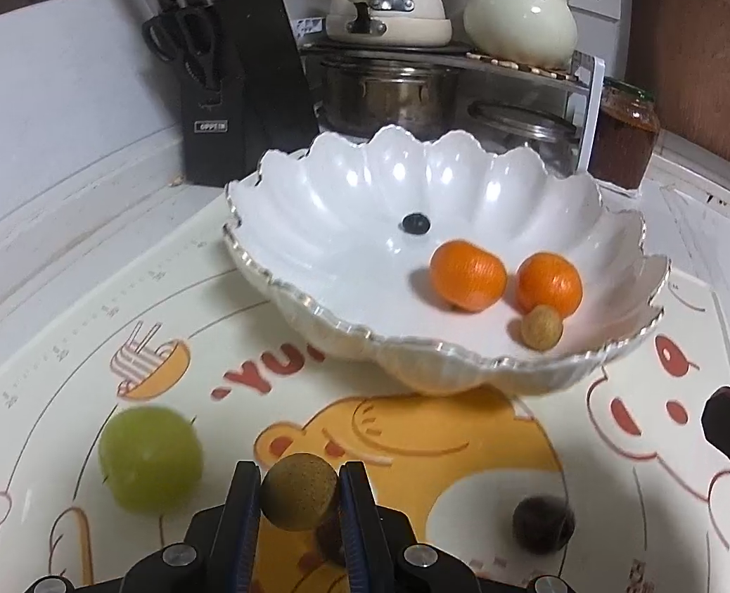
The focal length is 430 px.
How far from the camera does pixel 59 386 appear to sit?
0.217m

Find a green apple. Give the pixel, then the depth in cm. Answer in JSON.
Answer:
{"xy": [150, 468], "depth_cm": 14.4}

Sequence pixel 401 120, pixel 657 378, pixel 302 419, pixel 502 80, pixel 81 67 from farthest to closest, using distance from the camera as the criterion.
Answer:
pixel 502 80 > pixel 401 120 > pixel 81 67 > pixel 657 378 > pixel 302 419

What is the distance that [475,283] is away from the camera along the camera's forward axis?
0.812 feet

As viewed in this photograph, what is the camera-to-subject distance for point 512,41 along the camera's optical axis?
1.561 ft

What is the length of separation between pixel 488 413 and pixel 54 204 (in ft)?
1.334

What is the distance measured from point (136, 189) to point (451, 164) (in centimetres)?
32.2

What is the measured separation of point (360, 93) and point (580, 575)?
0.560m

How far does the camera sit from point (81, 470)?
0.571 feet

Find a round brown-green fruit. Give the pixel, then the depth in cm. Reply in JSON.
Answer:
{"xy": [299, 499], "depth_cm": 10.0}

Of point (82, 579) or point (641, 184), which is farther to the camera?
point (641, 184)

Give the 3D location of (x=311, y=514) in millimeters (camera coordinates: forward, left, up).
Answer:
(101, 13, -56)

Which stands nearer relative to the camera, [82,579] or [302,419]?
[82,579]

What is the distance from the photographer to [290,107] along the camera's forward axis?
457 mm

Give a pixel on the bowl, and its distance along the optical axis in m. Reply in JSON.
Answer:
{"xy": [325, 225], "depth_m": 0.332}

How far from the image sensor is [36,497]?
15.7cm

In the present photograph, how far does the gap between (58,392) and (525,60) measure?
618 millimetres

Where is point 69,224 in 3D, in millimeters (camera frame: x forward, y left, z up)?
(344, 279, 81)

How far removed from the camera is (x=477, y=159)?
0.371m

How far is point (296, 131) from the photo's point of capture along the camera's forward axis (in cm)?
48.4

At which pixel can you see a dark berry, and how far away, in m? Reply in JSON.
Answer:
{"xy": [415, 223], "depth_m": 0.340}

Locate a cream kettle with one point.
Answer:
(519,21)

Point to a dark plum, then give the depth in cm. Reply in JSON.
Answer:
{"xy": [543, 524], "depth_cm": 15.0}
